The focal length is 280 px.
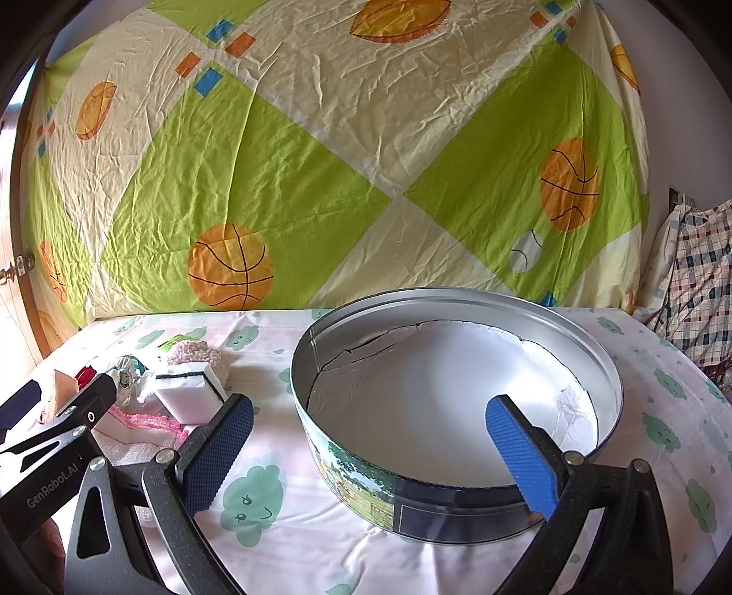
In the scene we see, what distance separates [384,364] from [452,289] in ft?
0.401

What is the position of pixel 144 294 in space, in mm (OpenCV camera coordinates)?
(-406, -36, 387)

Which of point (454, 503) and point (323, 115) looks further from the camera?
point (323, 115)

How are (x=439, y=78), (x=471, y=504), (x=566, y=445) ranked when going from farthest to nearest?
1. (x=439, y=78)
2. (x=566, y=445)
3. (x=471, y=504)

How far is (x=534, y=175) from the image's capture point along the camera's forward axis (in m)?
0.337

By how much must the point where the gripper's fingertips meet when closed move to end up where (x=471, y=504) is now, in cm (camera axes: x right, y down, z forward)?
(4.3, 4.6, -3.3)

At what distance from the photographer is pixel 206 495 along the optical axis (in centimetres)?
6.4

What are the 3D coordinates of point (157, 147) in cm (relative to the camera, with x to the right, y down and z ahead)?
(-32.0, -25.2, 27.5)

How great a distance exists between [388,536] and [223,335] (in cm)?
34.6

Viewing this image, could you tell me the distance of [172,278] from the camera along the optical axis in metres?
0.375

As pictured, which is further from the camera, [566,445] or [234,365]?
[234,365]

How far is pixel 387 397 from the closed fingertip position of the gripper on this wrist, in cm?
12.7

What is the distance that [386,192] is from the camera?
1.121 feet

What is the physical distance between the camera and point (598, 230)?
0.356 m

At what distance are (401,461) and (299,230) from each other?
0.304 meters

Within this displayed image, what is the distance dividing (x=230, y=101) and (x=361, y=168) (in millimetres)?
213

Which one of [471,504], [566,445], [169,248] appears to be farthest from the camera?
[169,248]

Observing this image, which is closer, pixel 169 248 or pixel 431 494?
pixel 431 494

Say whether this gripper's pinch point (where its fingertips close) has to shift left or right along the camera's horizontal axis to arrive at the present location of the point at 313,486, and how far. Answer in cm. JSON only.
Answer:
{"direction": "left", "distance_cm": 4.0}

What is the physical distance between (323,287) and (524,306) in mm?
282

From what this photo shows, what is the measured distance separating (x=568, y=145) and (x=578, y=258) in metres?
0.195

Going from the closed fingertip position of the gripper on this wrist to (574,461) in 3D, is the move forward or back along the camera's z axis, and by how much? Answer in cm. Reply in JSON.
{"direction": "back", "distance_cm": 7.0}

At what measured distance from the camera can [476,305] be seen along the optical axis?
32.4 cm

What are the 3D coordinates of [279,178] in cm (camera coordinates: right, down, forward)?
(-11.5, -17.5, 31.8)

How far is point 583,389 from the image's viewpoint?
20.7 centimetres

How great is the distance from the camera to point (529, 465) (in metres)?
0.071

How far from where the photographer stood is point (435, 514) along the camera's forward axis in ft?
0.348
